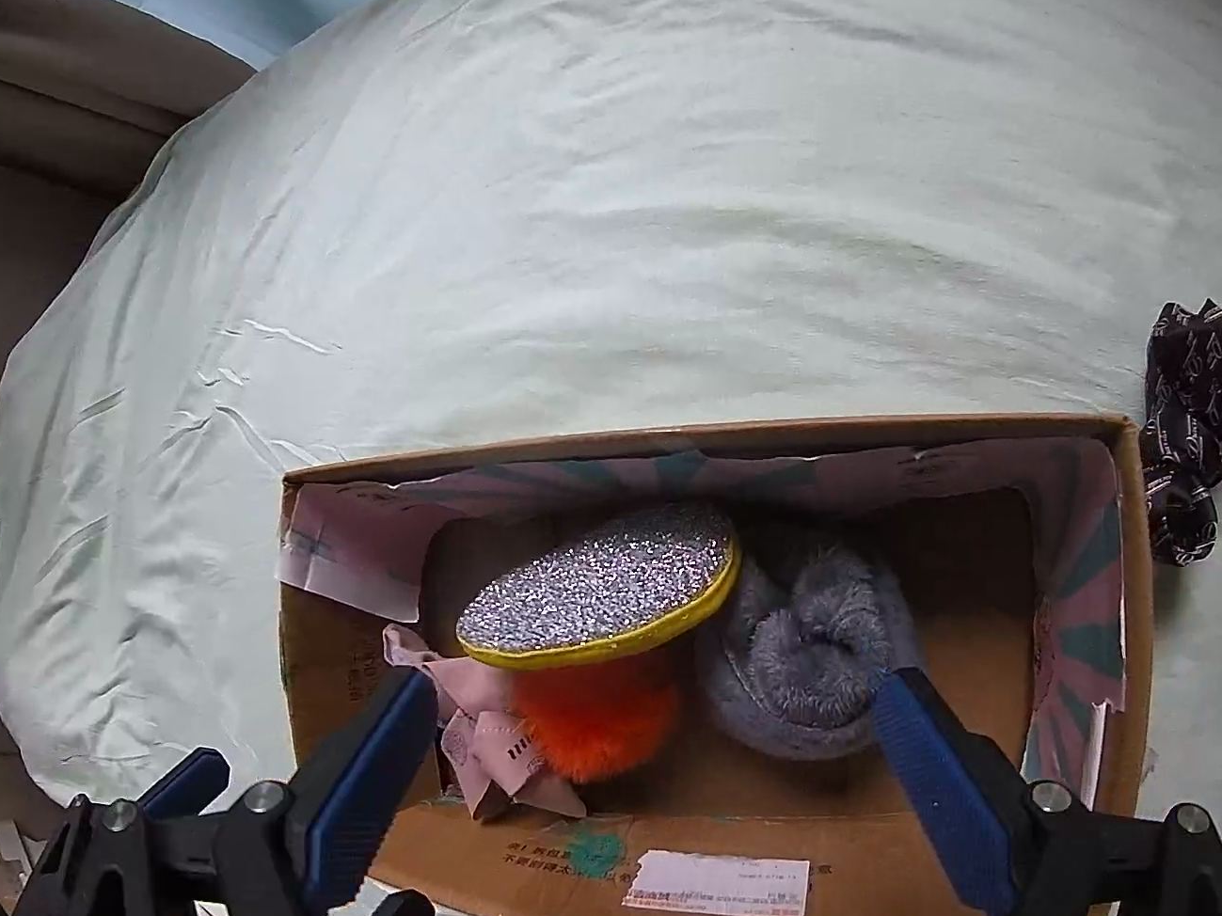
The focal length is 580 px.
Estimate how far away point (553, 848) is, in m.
0.19
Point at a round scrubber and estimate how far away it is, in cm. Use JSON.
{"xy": [642, 577], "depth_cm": 17.4}
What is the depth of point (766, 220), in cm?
23.5
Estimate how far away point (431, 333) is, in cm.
29.2
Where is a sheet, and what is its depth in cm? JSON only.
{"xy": [725, 149], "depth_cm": 24.4}
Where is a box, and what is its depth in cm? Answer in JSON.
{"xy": [882, 908], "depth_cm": 13.4}
